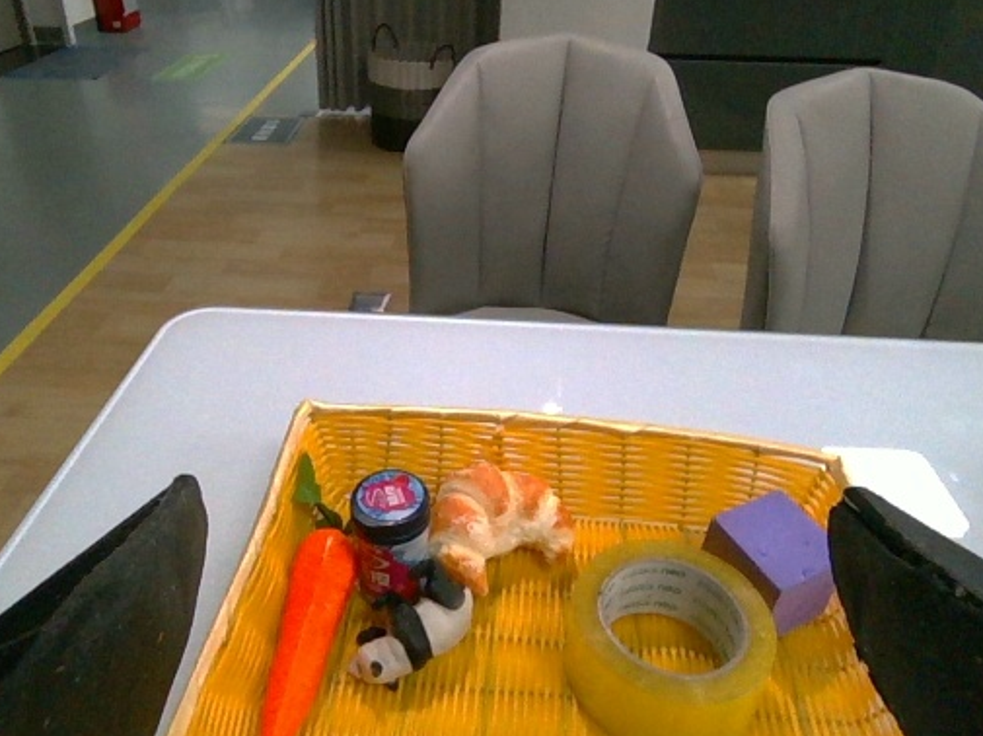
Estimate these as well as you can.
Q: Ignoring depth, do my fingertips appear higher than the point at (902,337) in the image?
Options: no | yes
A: no
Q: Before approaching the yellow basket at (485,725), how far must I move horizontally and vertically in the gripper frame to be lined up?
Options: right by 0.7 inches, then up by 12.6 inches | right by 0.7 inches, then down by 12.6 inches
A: right by 0.7 inches, then down by 12.6 inches
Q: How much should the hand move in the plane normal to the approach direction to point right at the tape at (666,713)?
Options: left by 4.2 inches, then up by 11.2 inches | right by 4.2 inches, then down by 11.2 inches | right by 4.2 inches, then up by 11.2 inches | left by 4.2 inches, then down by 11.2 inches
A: right by 4.2 inches, then down by 11.2 inches
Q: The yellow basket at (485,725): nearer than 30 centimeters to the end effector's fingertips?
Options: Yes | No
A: No
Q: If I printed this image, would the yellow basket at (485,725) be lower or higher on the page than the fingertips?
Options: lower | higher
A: lower
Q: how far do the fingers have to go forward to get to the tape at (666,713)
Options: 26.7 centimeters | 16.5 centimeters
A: 16.5 centimeters
